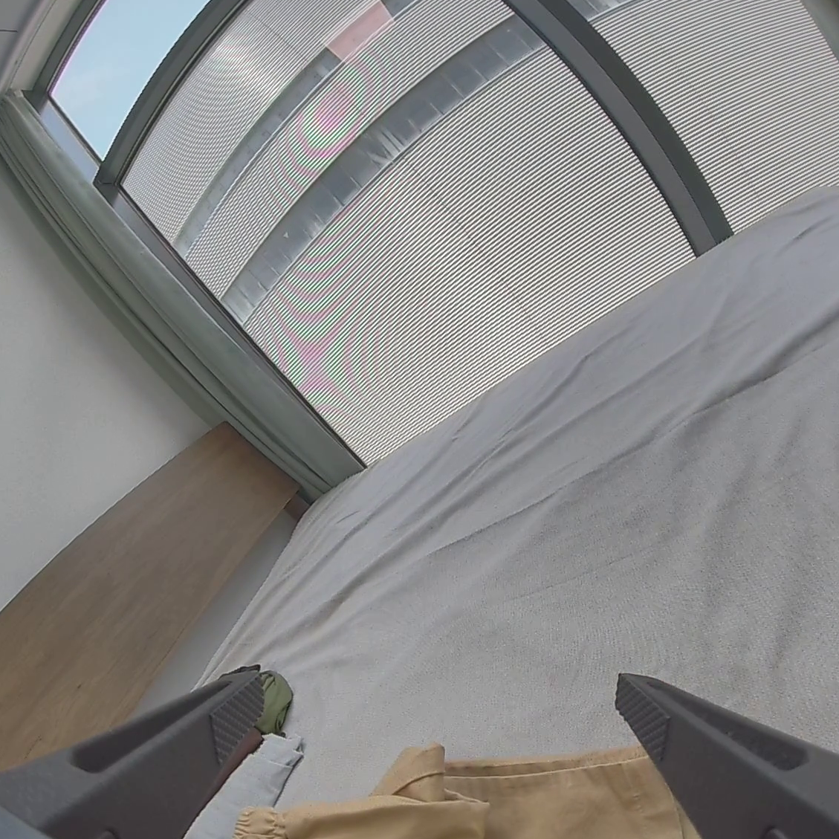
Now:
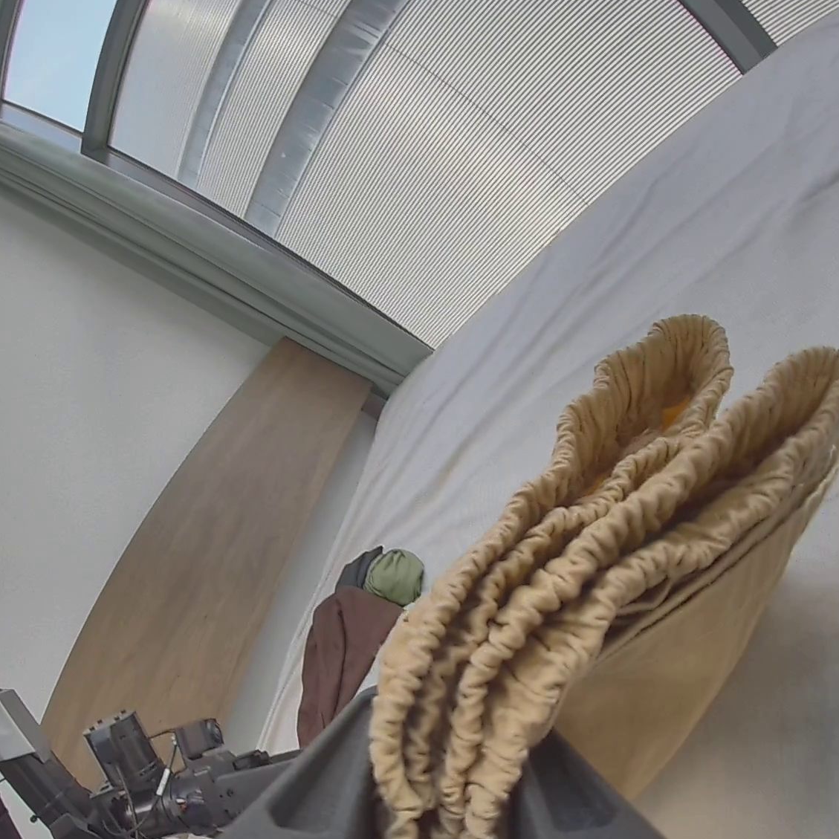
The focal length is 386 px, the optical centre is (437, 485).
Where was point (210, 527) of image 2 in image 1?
[104, 596]
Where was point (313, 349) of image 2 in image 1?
[250, 441]
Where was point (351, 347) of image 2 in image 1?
[286, 448]
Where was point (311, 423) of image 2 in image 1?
[229, 514]
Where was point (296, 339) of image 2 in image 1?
[236, 427]
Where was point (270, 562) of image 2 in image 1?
[155, 647]
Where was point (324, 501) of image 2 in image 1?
[224, 596]
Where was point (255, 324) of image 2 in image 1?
[201, 402]
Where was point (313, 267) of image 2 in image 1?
[269, 363]
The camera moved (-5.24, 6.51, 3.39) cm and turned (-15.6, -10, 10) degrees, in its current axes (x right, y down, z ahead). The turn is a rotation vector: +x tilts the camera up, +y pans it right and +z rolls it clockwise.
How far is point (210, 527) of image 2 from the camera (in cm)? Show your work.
Same point in image 1: (104, 596)
Lens distortion: too large to triangulate
Depth by eye: about 92.9 cm
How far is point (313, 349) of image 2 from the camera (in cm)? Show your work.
Same point in image 1: (250, 441)
Lens distortion: too large to triangulate
Depth by eye: about 134.2 cm
